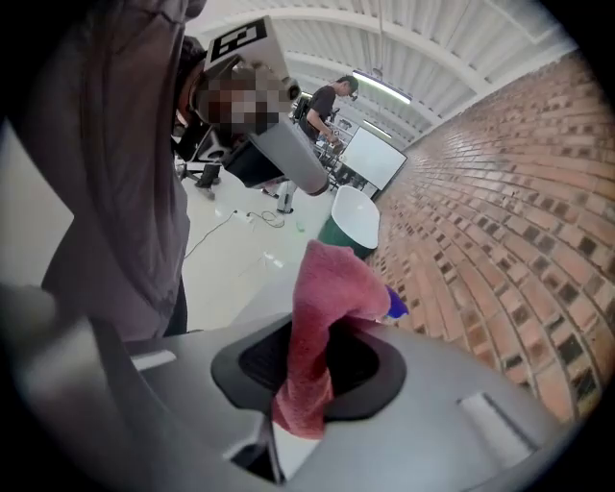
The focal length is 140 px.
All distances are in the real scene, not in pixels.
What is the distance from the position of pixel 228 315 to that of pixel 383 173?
3.601 meters

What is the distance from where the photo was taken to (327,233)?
1.414 meters

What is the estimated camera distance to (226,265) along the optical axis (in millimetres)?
1087

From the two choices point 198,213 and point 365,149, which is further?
point 365,149

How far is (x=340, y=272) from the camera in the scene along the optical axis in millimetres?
90

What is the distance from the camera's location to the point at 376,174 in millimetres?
2952

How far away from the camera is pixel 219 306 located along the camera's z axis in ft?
2.856

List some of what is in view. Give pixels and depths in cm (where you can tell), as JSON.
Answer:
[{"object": "cloth", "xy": [325, 292], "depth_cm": 8.4}, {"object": "blue dispenser", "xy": [396, 307]}]

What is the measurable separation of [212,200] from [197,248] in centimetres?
70.4

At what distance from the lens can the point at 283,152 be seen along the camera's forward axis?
92mm

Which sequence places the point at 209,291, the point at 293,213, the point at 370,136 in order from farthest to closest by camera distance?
the point at 370,136, the point at 293,213, the point at 209,291

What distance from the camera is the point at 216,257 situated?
1090 mm

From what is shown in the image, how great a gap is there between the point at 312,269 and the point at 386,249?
1.240 m

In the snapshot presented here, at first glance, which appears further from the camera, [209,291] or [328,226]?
[328,226]

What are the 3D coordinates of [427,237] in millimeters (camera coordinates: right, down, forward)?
(684, -22, 718)

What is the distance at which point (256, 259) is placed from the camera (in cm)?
127.0

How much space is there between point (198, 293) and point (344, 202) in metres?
1.770

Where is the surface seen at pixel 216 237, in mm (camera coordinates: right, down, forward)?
(-844, -35, 1201)
